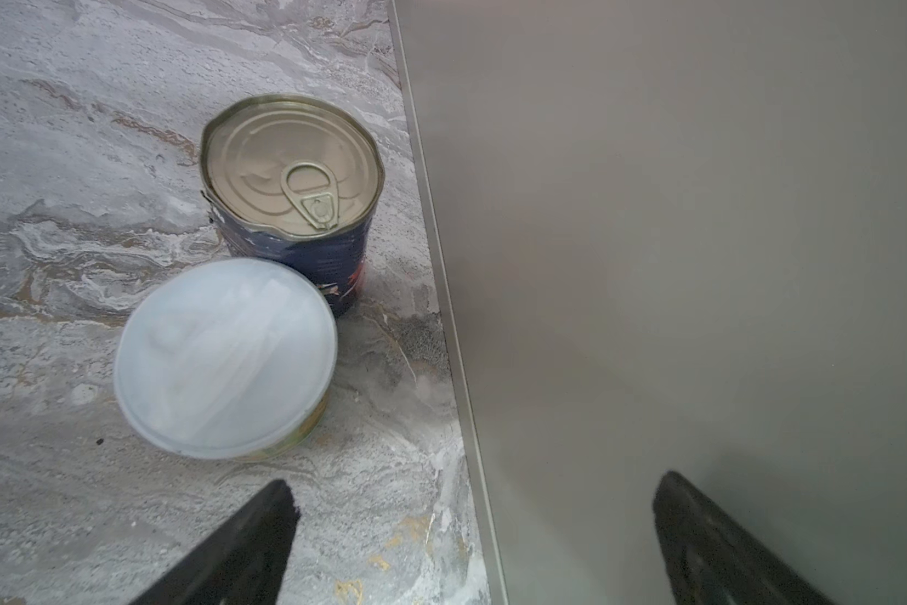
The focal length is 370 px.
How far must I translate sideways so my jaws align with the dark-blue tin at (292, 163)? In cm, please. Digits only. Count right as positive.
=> -7.8
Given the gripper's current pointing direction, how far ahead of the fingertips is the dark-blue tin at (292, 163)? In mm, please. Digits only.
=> 108
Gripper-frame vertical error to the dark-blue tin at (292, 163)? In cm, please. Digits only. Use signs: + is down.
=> -6.0
